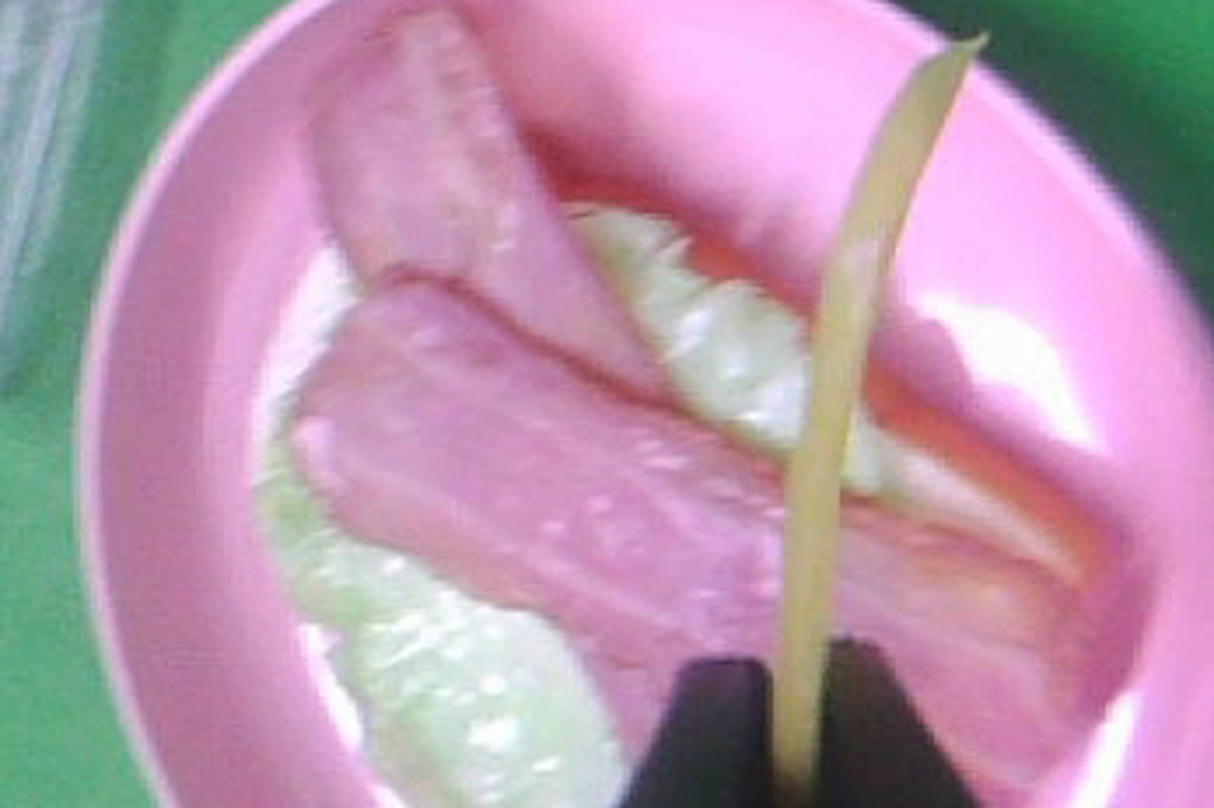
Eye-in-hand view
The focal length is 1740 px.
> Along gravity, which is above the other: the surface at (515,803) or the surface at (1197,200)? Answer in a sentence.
It's the surface at (515,803).
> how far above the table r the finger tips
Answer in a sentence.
The tips are 16.0 centimetres up.
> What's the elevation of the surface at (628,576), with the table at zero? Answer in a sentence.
Its height is 3.4 centimetres.
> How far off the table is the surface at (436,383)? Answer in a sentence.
Its height is 3.3 centimetres.
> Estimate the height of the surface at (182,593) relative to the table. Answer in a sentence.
Its height is 2.1 centimetres.
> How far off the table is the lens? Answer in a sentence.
It's 26.5 centimetres up.
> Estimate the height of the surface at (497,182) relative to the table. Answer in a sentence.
Its height is 3.1 centimetres.
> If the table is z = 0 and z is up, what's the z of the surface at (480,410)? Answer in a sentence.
Its height is 3.3 centimetres.
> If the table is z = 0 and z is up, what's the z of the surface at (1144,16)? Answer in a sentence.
It's 0.0 centimetres up.
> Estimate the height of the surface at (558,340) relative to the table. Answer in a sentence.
Its height is 3.2 centimetres.
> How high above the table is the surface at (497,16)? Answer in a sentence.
Its height is 1.8 centimetres.
